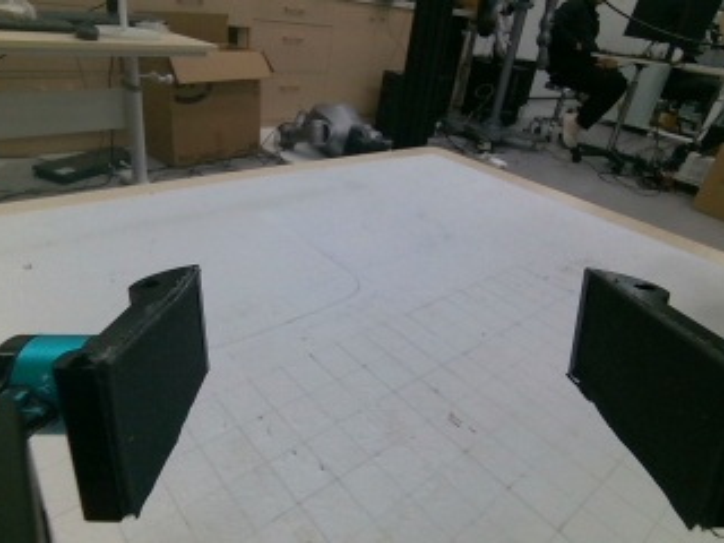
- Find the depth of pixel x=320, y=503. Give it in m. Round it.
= 0.2
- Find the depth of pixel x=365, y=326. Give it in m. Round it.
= 0.3
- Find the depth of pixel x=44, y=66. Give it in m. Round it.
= 1.8
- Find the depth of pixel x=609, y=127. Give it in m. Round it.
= 4.0
